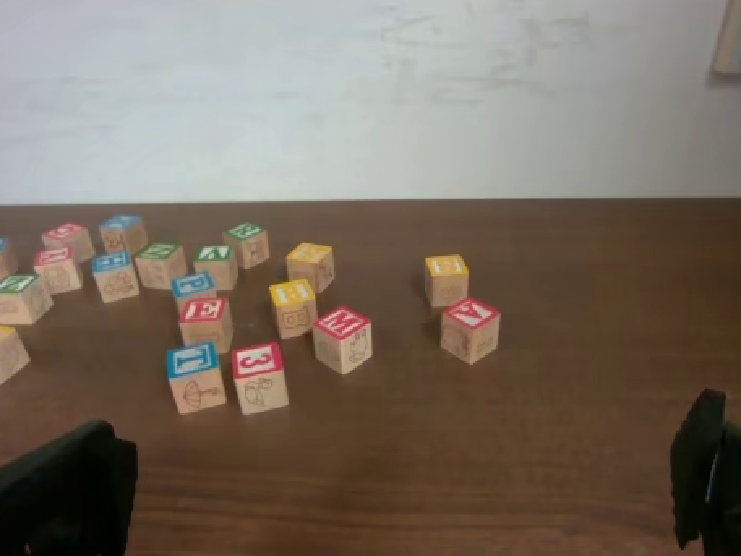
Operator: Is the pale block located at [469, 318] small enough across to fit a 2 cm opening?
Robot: No
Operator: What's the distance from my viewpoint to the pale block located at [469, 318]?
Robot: 36.5 cm
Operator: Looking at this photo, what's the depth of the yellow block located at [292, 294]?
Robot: 39.8 cm
